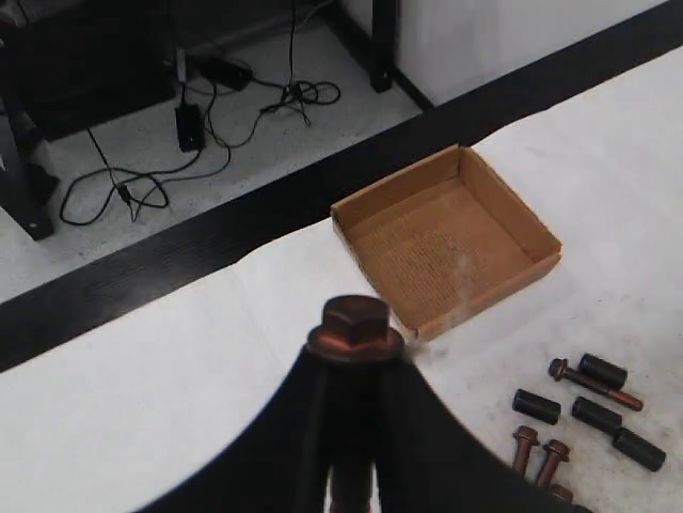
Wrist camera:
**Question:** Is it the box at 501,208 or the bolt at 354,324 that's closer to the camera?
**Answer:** the bolt

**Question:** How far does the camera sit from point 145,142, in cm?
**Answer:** 157.4 cm

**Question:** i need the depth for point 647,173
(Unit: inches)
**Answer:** 21.8 in

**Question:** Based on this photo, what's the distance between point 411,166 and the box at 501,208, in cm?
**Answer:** 9.8 cm

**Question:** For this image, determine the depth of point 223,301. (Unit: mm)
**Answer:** 502 mm

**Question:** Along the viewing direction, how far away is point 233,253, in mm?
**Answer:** 530 mm

